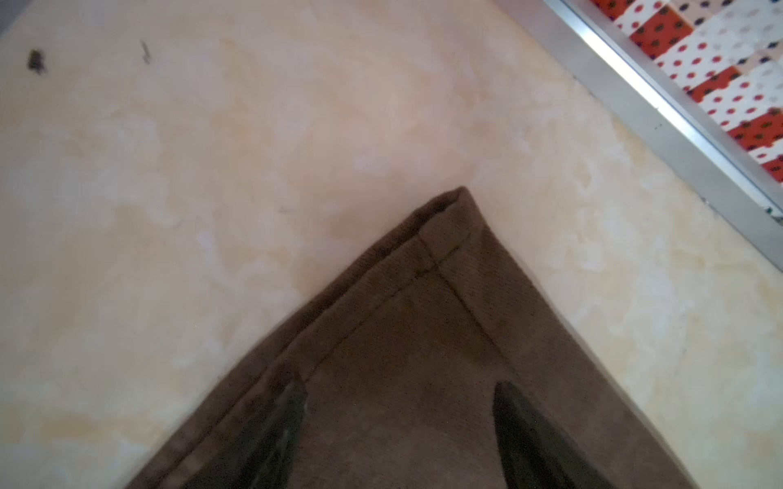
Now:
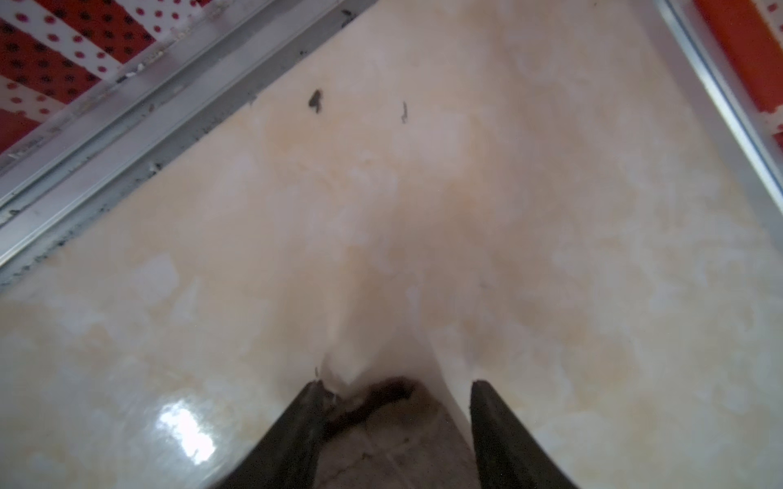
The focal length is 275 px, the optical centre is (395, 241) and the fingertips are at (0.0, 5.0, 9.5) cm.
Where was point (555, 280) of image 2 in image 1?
[363, 186]
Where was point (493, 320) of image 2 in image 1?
[304, 243]
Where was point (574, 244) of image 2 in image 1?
[375, 145]
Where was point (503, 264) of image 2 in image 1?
[300, 183]
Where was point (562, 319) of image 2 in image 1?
[380, 223]
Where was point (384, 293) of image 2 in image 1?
[173, 244]
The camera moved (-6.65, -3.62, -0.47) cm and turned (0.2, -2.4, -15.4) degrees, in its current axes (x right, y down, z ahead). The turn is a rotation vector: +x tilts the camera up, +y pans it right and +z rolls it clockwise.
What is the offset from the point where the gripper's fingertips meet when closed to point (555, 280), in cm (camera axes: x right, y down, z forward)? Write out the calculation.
In image 1: (363, 186)
Lens distortion: small
With the camera's turn undone = (363, 186) rotated by (-0.2, 2.4, 15.4) degrees = (390, 182)
Disparity in x = 390 - 555 = -165 px
Pixels from centre = 390 - 395 = -5 px
Depth = (focal length · move right - pixels from centre · move ahead) / disparity = (275 · (-6.65) - (-5) · (-0.47)) / (-165) = (-1828.75 - 2.35) / (-165) = -1831.1 / (-165) = 11.1 cm
Right of the camera = (x - centre x) · depth / focal length = (555 - 395) · 11.1 / 275 = 6.5 cm
Down from the camera = (y - centre y) · depth / focal length = (280 - 241) · 11.1 / 275 = 1.6 cm
Offset = (right, down, depth) - fingertips = (6.5, 1.6, 11.1) - (0.0, 5.0, 9.5) = (6.5, -3.4, 1.6) cm
Between the fingers? no
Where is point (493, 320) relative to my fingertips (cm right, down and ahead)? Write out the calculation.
In image 1: (304, 243)
Lens distortion: small
With the camera's turn undone = (304, 243) rotated by (-0.2, 2.4, 15.4) degrees = (319, 222)
Disparity in x = 319 - 493 = -174 px
Pixels from centre = 319 - 395 = -76 px
Depth = (focal length · move right - pixels from centre · move ahead) / disparity = (275 · (-6.65) - (-76) · (-0.47)) / (-174) = (-1828.75 - 35.72) / (-174) = -1864.47 / (-174) = 10.7 cm
Right of the camera ≈ 3.8 cm
Down from the camera ≈ 2.9 cm
Offset = (right, down, depth) - fingertips = (3.8, 2.9, 10.7) - (0.0, 5.0, 9.5) = (3.8, -2.1, 1.2) cm
Between the fingers? no
